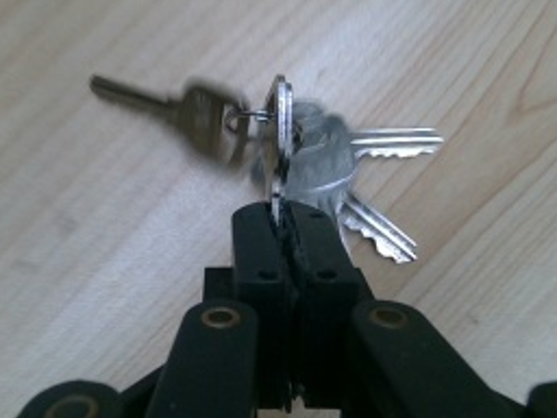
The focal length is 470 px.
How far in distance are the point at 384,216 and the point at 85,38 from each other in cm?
10.2

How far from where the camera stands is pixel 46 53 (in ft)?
0.444

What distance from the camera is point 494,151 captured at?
141 mm

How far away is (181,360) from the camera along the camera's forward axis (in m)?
0.063

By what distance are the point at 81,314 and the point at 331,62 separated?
102mm

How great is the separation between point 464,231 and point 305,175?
0.054 metres

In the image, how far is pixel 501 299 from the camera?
0.136 metres

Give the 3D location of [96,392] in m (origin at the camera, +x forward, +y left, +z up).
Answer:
(0.058, 0.023, -0.023)

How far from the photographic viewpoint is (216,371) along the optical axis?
0.061m

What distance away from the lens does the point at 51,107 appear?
0.438 ft

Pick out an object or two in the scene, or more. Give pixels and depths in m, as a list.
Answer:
- brass key [172,109]: 0.136 m

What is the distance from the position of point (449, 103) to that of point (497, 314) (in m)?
0.061

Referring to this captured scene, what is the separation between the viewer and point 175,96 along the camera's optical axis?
0.136 m

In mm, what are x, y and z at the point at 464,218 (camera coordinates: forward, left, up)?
(138, -51, -3)

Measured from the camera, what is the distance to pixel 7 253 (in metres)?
0.127
